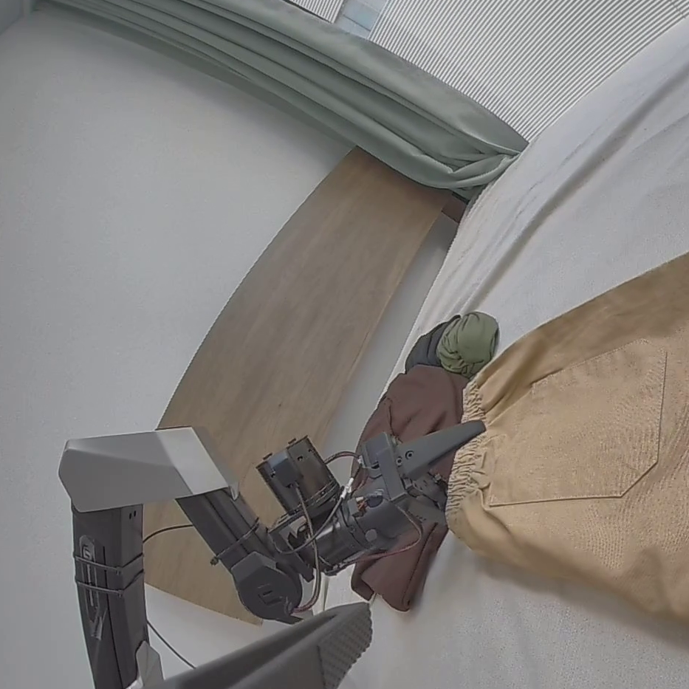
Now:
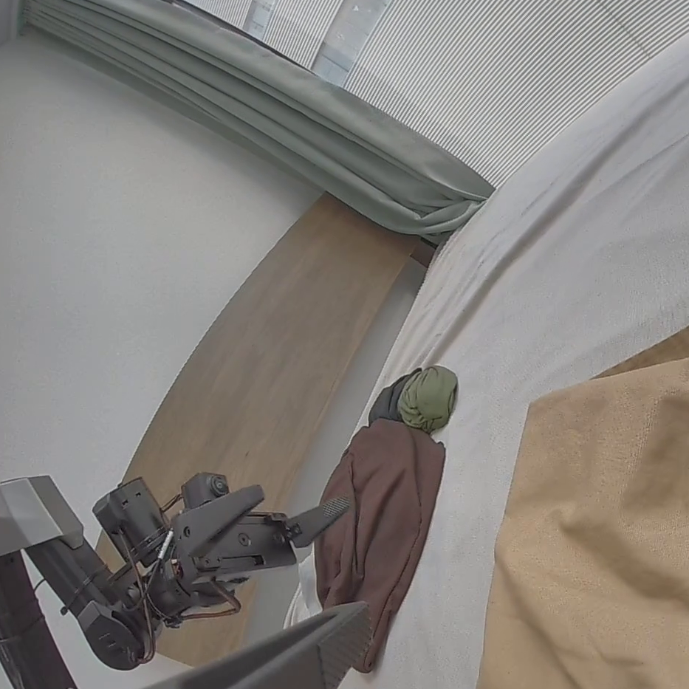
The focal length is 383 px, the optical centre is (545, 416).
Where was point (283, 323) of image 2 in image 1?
[315, 276]
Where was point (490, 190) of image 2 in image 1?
[524, 144]
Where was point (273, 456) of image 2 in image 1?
[306, 406]
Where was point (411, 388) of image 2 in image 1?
[451, 333]
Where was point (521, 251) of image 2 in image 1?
[562, 199]
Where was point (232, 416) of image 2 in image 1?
[265, 367]
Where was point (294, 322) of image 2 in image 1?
[326, 275]
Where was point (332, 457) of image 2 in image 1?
[365, 408]
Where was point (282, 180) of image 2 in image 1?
[311, 136]
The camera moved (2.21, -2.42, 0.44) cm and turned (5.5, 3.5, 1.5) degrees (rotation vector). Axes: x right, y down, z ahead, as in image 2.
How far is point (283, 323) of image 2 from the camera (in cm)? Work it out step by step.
Match in image 1: (315, 276)
Lens distortion: too large to triangulate
Depth by eye: about 93.6 cm
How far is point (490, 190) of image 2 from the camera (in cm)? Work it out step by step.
Match in image 1: (524, 144)
Lens distortion: too large to triangulate
Depth by eye: about 121.8 cm
